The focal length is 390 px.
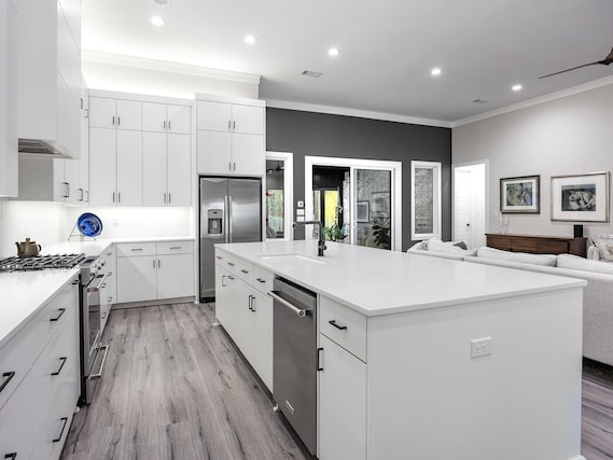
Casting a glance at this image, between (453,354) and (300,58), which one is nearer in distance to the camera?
(453,354)

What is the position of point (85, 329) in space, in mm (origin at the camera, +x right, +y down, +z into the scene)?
(-1353, 608, 2404)

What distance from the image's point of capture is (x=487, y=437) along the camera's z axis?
1562mm

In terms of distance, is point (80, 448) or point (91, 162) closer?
point (80, 448)

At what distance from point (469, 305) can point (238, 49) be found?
4.24m

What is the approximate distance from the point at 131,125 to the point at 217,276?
7.94ft

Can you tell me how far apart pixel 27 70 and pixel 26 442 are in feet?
6.33

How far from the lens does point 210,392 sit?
103 inches

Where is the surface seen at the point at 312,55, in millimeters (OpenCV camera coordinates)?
(82, -2161, 4820)

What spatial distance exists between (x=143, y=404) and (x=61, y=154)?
1.81 meters

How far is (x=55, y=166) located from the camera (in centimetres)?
320

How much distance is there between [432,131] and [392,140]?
3.36 ft

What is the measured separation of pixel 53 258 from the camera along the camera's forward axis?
275 centimetres

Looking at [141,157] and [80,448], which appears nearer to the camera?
[80,448]

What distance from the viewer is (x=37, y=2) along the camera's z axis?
2.20m

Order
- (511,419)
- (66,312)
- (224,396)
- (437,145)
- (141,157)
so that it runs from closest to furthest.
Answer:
(511,419)
(66,312)
(224,396)
(141,157)
(437,145)

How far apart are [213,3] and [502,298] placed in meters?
3.58

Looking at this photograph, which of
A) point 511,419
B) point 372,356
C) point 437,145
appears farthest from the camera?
point 437,145

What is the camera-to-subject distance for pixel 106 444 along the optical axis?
6.73 feet

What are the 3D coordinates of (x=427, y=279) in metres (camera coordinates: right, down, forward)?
(0.59, 0.24, 1.89)

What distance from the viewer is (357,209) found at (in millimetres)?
7539

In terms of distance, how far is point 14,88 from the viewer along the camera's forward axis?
79.1 inches

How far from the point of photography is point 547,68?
5178 millimetres
